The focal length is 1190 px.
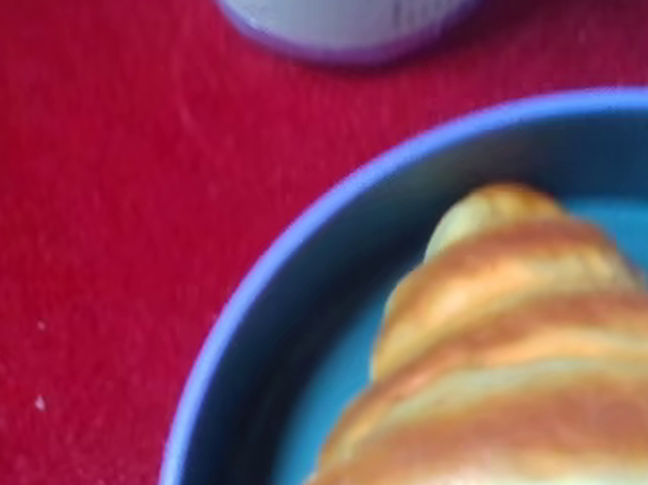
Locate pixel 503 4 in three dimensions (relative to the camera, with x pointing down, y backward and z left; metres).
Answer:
(-0.047, -0.243, -0.036)

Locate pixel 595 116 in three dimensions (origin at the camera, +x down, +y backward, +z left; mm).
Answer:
(-20, -194, -43)

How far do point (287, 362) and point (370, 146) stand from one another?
0.050 m

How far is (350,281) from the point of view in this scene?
209 millimetres

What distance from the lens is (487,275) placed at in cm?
17.9

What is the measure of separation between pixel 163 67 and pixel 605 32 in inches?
3.43

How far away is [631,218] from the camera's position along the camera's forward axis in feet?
0.717

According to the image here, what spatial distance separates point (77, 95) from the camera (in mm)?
239

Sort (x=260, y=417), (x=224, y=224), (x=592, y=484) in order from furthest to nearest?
(x=224, y=224) > (x=260, y=417) > (x=592, y=484)

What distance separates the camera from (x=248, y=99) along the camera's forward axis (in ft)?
0.778

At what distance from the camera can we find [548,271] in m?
0.178

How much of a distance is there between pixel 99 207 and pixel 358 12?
0.062 metres

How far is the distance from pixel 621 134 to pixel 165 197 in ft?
0.280

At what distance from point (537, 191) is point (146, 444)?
0.271 ft

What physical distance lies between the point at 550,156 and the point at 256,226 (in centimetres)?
5.8

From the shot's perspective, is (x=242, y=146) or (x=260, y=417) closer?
(x=260, y=417)

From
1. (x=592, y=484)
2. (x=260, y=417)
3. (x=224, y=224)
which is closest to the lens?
(x=592, y=484)

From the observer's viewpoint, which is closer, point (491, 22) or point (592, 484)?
point (592, 484)

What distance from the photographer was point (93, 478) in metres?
0.212

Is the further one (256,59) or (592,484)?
(256,59)

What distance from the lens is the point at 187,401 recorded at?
0.180 meters

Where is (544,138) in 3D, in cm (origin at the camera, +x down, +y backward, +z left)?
(-1.7, -19.7, -3.6)

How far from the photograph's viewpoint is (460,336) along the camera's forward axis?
169 mm
